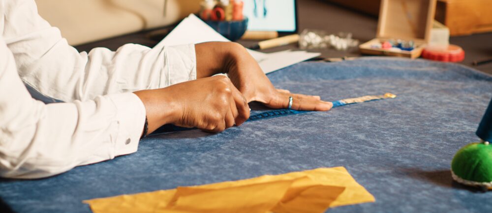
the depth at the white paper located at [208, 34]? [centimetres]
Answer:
The camera is separated from the white paper located at [208, 34] by 169.7 centimetres.
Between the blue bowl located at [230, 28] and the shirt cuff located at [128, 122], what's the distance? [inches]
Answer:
The blue bowl located at [230, 28] and the shirt cuff located at [128, 122] sit about 31.9 inches from each other.
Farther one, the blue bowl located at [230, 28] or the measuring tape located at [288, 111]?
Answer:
Seen from the camera, of the blue bowl located at [230, 28] and the measuring tape located at [288, 111] the further one is the blue bowl.
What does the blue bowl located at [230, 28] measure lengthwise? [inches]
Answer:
The longest measurement of the blue bowl located at [230, 28] is around 4.0 inches.
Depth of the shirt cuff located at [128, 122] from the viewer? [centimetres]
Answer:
Measured from the camera, the shirt cuff located at [128, 122] is 113.8 centimetres away.
